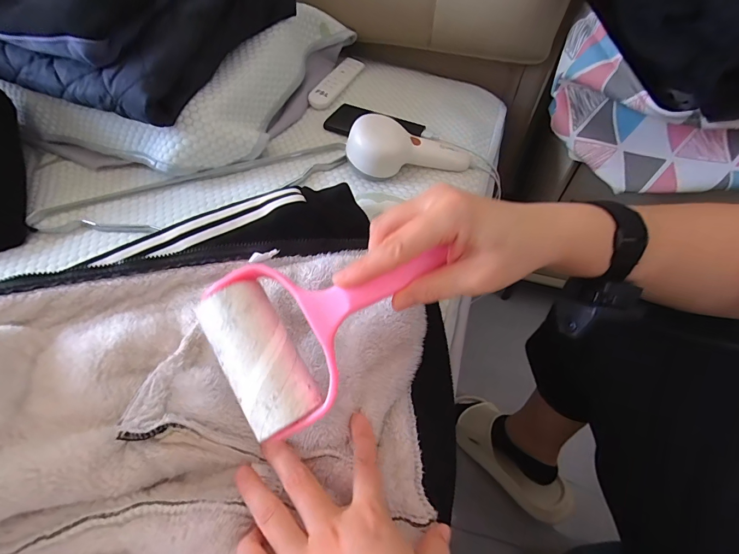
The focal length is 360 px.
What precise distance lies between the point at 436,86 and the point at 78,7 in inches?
19.92

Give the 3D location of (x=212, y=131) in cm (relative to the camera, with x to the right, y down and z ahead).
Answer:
(-19.6, -18.2, 45.0)

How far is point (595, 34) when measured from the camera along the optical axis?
51.9 cm

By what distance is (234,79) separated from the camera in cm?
47.9

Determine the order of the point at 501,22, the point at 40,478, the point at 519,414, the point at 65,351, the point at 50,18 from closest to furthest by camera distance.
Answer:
the point at 40,478 → the point at 65,351 → the point at 50,18 → the point at 519,414 → the point at 501,22

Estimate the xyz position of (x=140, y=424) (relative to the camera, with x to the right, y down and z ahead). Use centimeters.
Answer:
(-15.0, 9.7, 23.6)

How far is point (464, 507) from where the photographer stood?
2.288 ft

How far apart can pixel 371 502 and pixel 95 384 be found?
0.689 feet

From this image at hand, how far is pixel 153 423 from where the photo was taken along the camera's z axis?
23.9 cm

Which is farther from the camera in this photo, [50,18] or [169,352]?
[50,18]

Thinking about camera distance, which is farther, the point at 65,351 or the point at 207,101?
the point at 207,101

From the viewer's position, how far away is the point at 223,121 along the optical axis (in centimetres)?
46.4

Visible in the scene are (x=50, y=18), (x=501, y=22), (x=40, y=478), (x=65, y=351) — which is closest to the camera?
(x=40, y=478)

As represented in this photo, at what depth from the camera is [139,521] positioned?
0.730 ft

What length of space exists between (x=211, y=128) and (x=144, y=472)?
382 mm

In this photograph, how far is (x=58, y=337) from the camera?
0.296m

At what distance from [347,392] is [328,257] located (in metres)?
0.123

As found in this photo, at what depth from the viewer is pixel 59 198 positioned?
473mm

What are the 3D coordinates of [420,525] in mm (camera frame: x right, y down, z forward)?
(37, 179, 259)

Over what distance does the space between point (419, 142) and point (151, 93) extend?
0.323 m

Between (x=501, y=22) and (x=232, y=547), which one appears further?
(x=501, y=22)

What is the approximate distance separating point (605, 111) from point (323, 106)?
1.454 feet

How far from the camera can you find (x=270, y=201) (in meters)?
0.385
